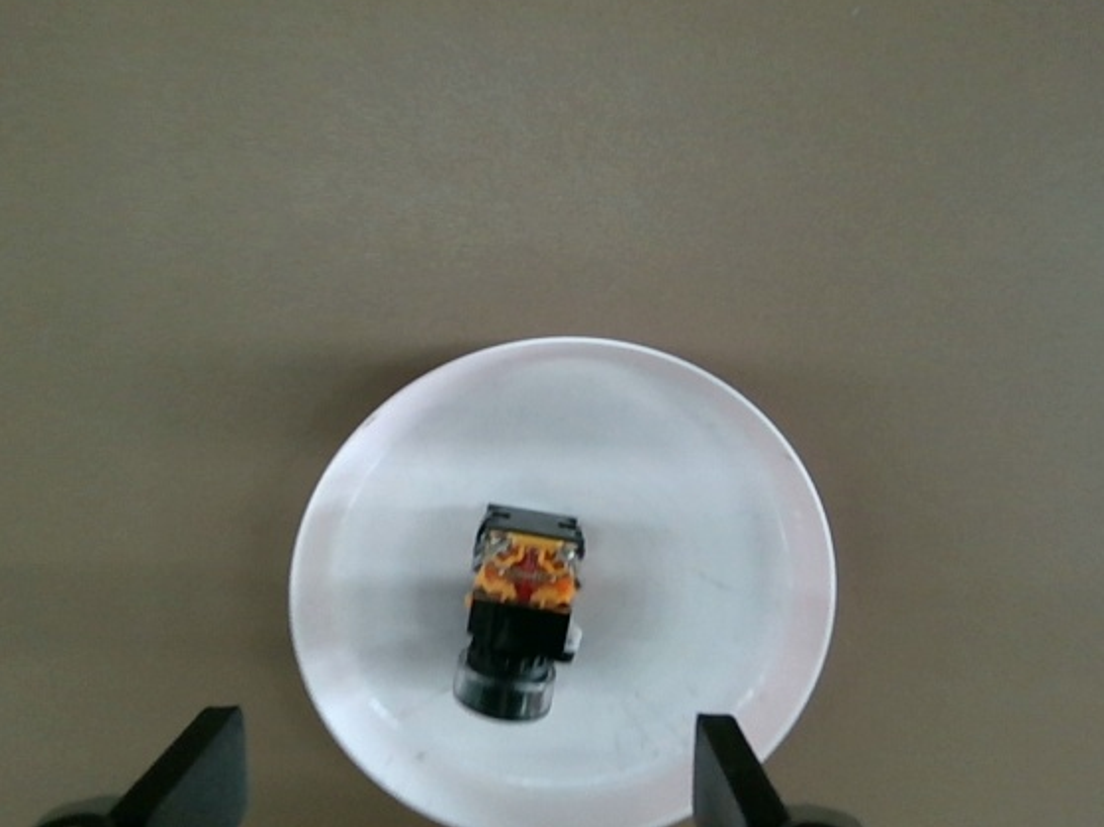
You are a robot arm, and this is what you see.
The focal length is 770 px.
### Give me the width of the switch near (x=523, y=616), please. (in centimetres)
3.2 cm.

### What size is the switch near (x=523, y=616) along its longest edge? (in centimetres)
7.0 cm.

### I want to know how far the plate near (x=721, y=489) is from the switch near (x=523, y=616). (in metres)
0.081 m.

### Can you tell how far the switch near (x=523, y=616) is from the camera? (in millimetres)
247 mm.

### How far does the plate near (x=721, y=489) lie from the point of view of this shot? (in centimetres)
26.5 cm.

